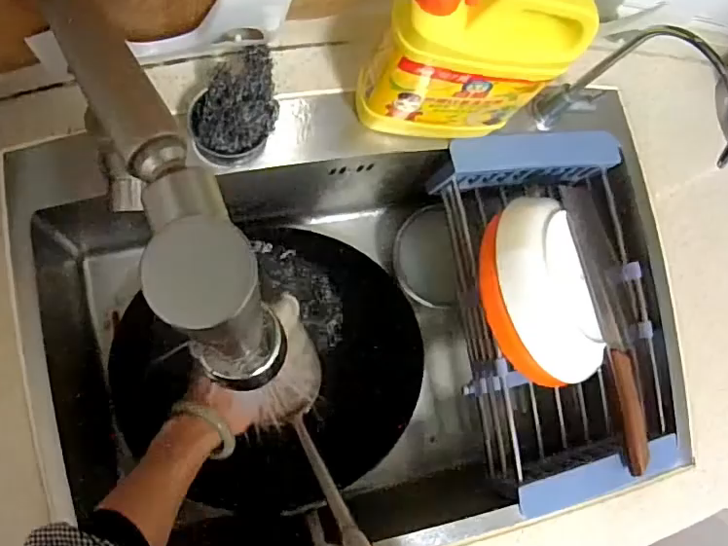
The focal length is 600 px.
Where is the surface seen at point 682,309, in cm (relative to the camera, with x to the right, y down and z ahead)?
(37.0, 2.9, 62.6)

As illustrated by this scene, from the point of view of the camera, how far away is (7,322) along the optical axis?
458mm

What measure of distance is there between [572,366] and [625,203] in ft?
0.691

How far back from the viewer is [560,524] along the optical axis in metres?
0.560

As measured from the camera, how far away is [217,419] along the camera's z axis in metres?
0.500

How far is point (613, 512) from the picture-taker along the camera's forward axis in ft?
1.897

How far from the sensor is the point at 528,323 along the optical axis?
0.559m

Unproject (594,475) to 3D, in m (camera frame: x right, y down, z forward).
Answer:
(0.242, 0.199, 0.561)

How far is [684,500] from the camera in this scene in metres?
0.596

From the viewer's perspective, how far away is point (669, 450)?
596 mm

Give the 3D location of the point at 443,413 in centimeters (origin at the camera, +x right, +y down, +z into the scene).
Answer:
(12.7, 21.7, 91.4)

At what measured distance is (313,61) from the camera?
56.8cm

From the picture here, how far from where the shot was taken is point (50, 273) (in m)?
0.481
